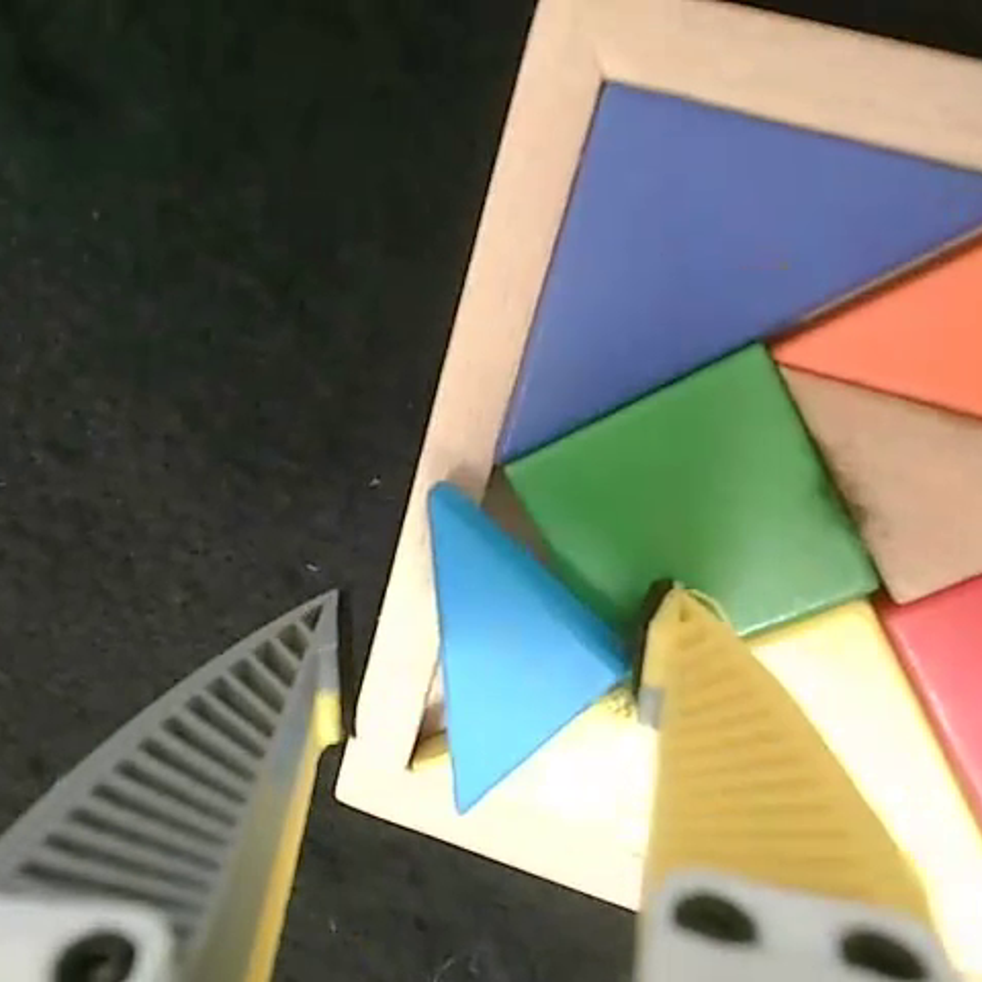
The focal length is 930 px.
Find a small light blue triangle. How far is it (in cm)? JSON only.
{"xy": [512, 637], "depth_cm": 12.5}
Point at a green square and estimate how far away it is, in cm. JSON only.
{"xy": [696, 494], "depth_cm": 12.1}
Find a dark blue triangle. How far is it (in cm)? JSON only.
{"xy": [706, 228], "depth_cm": 11.3}
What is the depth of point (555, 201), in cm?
11.6
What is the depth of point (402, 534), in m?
0.140
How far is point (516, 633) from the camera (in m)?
0.124
